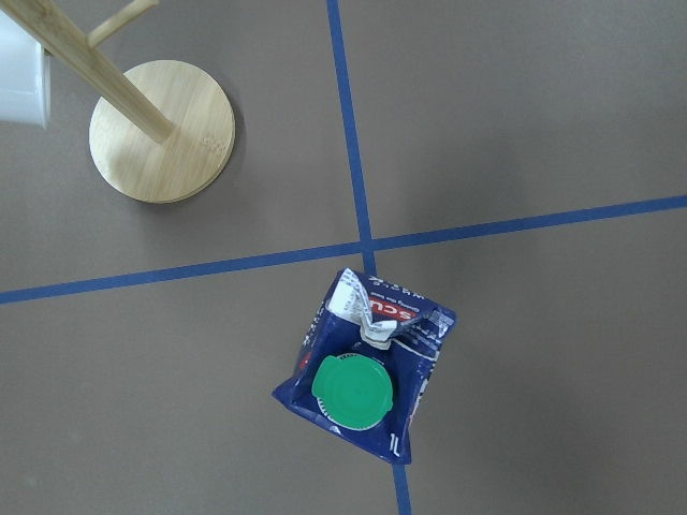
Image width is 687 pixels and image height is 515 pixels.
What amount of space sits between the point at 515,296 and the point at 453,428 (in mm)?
119

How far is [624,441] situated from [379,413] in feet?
0.93

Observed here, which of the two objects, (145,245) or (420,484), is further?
(145,245)

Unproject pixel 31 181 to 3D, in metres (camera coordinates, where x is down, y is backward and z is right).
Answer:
(-0.070, -0.446, -0.280)

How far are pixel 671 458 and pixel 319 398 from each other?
33.0 centimetres

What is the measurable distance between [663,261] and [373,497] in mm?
304

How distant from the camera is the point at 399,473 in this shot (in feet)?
1.31

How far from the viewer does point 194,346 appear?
421 mm

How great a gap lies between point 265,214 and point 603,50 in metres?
0.33

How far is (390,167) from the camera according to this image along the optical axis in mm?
430

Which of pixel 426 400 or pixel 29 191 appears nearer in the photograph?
pixel 426 400

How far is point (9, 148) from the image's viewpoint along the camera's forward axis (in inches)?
17.78

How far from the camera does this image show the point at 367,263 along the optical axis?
1.381ft

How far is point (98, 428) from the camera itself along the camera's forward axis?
41.7 centimetres

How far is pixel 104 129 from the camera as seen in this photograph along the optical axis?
435mm

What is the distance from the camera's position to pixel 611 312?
15.95 inches

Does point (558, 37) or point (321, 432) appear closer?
point (321, 432)

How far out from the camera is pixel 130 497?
40.9 centimetres

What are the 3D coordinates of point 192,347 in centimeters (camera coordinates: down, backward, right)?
(7.3, -42.1, -12.7)

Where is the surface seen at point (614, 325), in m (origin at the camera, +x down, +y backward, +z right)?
(0.053, -0.404, 0.219)

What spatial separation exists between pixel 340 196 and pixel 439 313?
231 millimetres
